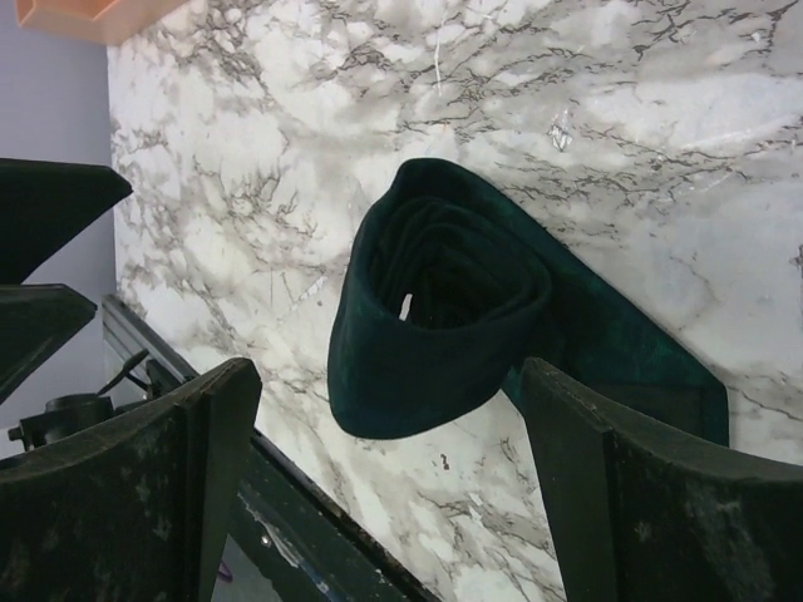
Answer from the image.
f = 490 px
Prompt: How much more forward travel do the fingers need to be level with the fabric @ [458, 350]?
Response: Approx. 0.6 in

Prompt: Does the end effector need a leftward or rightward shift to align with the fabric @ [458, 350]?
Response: Right

